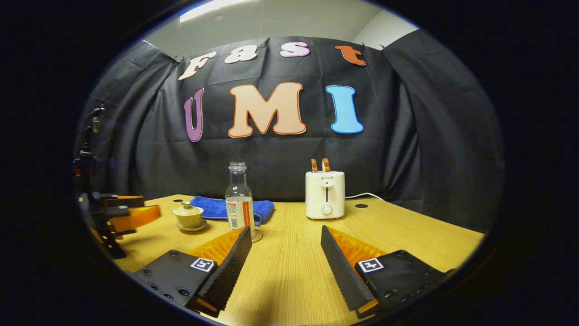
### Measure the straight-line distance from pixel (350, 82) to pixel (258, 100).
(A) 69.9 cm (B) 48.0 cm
(B)

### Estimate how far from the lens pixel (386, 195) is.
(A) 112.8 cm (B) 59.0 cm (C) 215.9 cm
(B)

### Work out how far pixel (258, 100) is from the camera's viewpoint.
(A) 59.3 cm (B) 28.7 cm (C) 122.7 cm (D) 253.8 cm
(A)

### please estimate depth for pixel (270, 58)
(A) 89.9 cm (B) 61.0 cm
(B)

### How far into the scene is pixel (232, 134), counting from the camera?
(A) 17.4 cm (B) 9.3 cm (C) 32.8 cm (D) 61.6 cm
(D)

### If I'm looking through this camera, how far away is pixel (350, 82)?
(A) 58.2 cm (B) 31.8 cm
(A)

